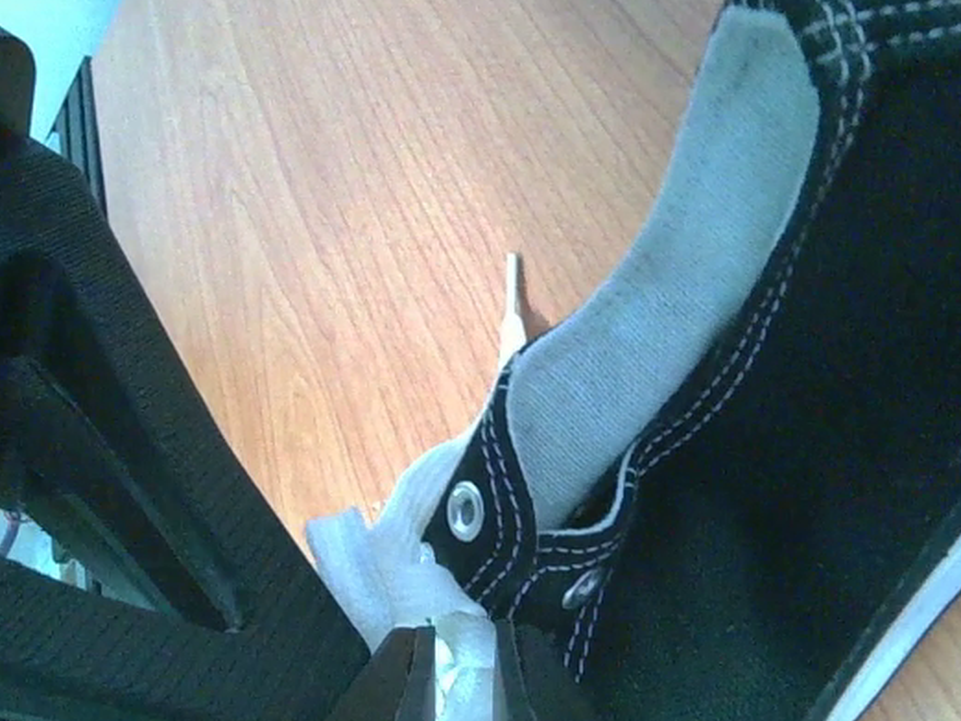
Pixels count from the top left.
[request] Estimate how far from the lens the shoe is. A rough figure will do.
[reply] 12 cm.
[request] how much do we shift the wrist sideways to center the fingers on the shoe
A rough figure will do.
[reply] Right: 4 cm.
[request] Looking through the gripper camera, what's the vertical distance between the gripper's aim line and the shoe? A rough figure will do.
[reply] Up: 1 cm.
